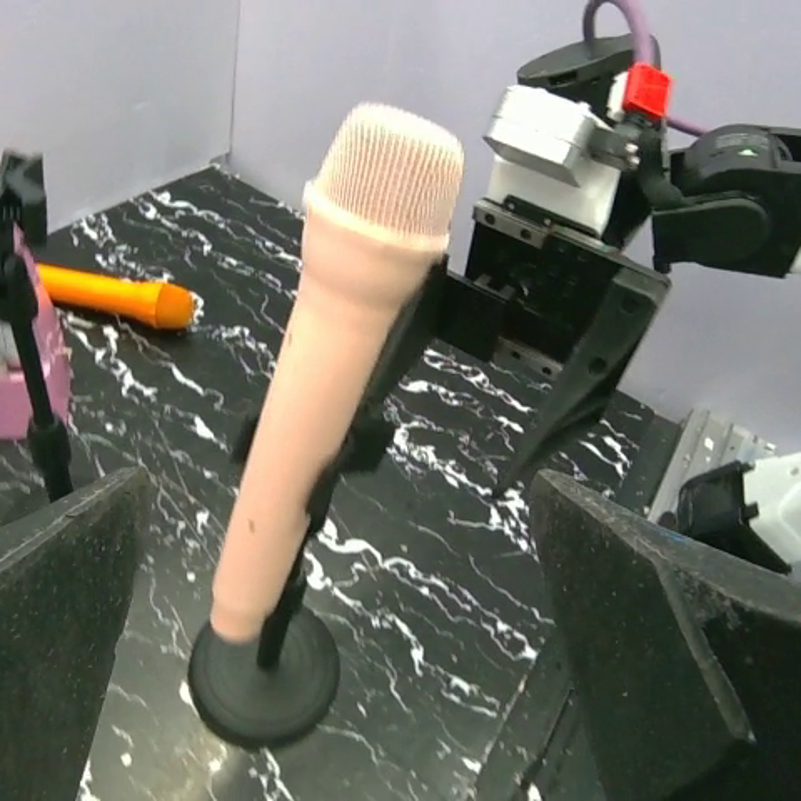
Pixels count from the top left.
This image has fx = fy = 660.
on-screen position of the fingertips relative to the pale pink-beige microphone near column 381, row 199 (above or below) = below
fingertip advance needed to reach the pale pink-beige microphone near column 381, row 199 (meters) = 0.091
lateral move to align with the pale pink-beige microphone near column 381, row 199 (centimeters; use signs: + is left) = -1.1
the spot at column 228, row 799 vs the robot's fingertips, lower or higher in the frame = lower
